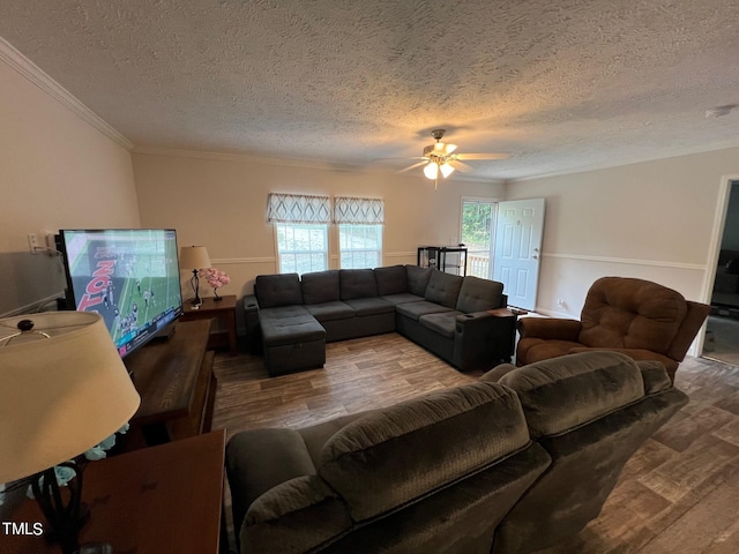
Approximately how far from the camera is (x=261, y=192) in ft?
12.8

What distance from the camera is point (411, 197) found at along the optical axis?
4.95 metres

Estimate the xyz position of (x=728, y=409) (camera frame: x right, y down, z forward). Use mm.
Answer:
(2926, 1079, 2387)

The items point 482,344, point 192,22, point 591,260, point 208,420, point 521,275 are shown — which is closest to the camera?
point 192,22

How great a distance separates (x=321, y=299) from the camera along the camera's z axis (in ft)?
13.5

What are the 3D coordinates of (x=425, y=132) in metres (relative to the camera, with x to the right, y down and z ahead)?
(0.54, -1.40, 2.82)

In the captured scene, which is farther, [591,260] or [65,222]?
[591,260]

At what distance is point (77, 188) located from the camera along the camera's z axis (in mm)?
2119

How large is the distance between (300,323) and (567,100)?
302cm

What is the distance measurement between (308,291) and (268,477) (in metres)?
3.08

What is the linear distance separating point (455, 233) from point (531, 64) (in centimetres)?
385

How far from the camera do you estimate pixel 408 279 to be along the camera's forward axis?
471 cm

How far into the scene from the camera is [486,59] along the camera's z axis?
5.24 ft

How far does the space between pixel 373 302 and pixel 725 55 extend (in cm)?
352

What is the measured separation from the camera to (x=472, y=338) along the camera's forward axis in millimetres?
2980

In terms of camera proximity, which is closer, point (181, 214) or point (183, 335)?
point (183, 335)

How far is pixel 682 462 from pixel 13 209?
13.7 ft

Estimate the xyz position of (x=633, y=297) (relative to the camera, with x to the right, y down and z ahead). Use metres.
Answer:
(2.14, 0.16, 2.37)

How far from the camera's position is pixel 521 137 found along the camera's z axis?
9.82ft

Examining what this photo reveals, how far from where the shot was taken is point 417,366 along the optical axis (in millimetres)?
3143

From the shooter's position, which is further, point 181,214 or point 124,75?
point 181,214

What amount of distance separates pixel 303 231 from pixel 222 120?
192 centimetres

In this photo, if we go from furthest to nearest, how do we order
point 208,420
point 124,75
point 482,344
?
point 482,344 → point 208,420 → point 124,75
